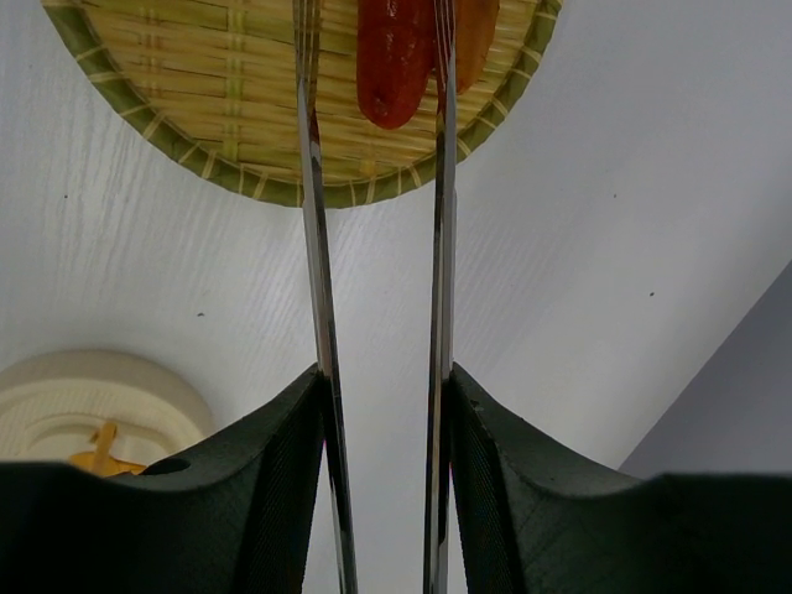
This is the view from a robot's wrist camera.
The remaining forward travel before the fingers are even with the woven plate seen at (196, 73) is 9.2 cm.
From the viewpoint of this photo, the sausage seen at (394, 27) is 16.0 cm away.
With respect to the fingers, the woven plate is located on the left.
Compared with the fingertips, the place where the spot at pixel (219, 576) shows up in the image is lower.
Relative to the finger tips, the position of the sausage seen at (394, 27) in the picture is higher.
